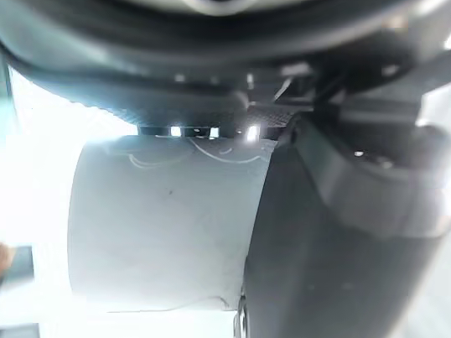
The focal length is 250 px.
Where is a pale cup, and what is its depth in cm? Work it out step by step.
Pixel: (168, 226)
Endpoints: (166, 309), (172, 136)
Apparent span = √((172 − 166)² + (309 − 136)²) = 173 px
Actual span ≈ 5.6 cm
Depth = focal length × actual span / apparent span = 250 × 5.6 / 173 = 8.1 cm
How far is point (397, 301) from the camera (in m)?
0.05
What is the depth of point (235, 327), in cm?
8.8
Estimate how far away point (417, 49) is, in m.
0.04
